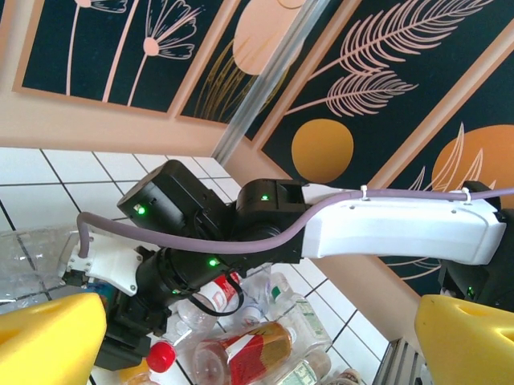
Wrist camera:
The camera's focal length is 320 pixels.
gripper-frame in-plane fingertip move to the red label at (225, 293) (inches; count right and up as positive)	(-1.9, -10.9)
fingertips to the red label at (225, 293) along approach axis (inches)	11.6
